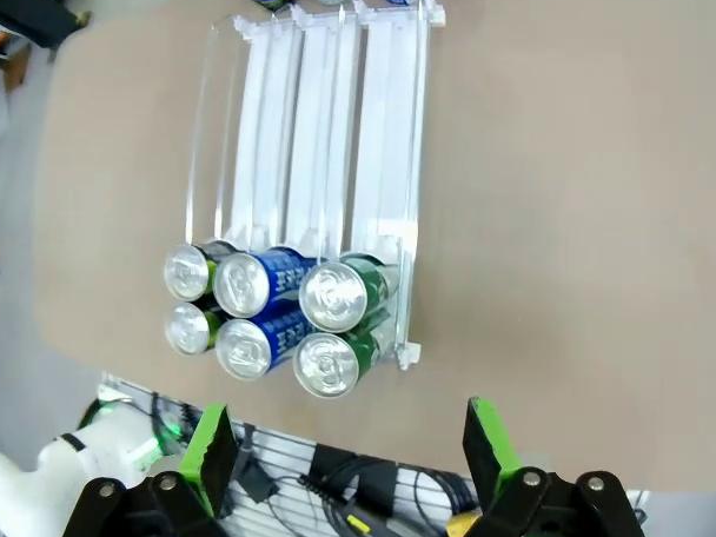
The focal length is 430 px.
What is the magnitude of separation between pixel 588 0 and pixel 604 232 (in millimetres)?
255

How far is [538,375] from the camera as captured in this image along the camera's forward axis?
15.69 inches

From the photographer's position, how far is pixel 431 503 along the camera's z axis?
0.592m

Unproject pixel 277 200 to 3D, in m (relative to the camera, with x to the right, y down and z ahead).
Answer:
(-0.089, -0.075, 0.465)

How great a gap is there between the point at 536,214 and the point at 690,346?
22.3 cm

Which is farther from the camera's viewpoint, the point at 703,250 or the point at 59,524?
the point at 59,524

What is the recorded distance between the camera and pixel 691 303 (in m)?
0.343

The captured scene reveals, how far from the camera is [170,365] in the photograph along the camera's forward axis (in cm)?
54.1

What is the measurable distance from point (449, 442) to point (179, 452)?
54.7 cm

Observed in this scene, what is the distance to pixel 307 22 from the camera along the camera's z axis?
1.438ft

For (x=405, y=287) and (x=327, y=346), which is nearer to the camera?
(x=327, y=346)

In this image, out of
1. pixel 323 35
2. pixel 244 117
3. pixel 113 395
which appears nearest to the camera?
pixel 323 35

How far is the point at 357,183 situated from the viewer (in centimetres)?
43.6

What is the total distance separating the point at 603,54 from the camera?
0.352 m

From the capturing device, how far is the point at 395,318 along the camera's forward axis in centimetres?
42.7

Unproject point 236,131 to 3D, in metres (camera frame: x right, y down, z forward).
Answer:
(-0.147, -0.166, 0.484)

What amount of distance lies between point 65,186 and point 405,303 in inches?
23.59

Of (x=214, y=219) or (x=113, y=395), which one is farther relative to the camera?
(x=113, y=395)

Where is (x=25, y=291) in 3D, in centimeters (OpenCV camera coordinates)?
(-204.6, 13.1, 206.5)

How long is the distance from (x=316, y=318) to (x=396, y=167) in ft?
0.625

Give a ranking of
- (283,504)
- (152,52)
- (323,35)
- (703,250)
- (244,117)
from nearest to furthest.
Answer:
(703,250), (323,35), (244,117), (152,52), (283,504)

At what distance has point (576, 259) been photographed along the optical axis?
0.380 m

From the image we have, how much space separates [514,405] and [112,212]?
592 millimetres
